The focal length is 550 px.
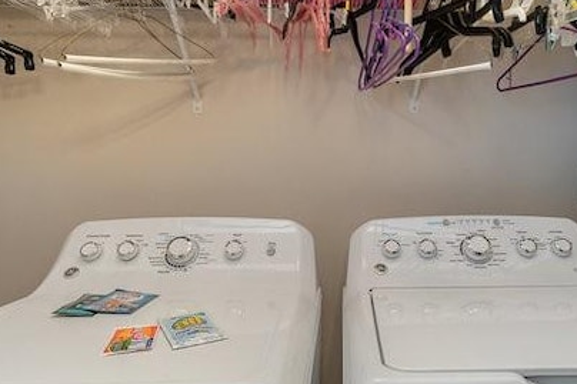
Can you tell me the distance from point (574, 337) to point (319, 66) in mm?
1100

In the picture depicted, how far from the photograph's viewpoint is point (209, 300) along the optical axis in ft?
3.77

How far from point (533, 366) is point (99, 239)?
1052 millimetres

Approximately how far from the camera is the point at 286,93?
1.68 m

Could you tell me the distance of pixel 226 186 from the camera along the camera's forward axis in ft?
5.59

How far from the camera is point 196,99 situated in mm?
1696

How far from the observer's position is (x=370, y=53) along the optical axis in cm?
152

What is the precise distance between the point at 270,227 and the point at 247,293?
0.22 meters

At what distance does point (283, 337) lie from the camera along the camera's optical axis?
909mm

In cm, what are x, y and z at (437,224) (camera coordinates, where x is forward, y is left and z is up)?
(133, -37, -8)

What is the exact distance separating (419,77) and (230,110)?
1.95 ft

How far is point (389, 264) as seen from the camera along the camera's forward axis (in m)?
1.29

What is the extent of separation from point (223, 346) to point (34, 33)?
128 centimetres

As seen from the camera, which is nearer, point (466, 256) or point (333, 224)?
point (466, 256)

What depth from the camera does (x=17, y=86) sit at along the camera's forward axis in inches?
68.7

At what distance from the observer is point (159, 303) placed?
114cm

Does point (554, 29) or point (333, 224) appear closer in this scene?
point (554, 29)

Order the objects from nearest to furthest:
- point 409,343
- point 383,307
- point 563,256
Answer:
point 409,343
point 383,307
point 563,256

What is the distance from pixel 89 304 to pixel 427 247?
0.75 meters

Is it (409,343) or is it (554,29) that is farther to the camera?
(554,29)

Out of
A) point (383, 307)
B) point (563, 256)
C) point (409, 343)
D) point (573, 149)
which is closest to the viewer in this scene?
point (409, 343)

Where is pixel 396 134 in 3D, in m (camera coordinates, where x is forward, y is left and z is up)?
(1.66, -0.33, 0.18)

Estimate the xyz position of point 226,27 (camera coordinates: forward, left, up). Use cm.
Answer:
(169, 18, 49)
